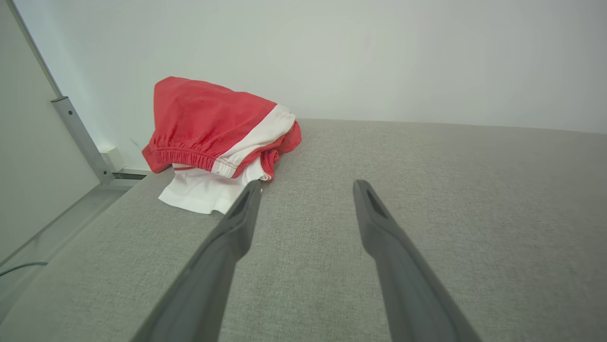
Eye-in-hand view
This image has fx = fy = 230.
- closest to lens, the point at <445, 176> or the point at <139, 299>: the point at <139, 299>
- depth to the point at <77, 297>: 198 mm
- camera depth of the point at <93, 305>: 192 mm
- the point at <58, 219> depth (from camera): 678 mm
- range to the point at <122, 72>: 687 mm
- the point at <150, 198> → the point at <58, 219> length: 687 mm
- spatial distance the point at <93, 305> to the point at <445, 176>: 392 mm
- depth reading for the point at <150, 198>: 298 mm
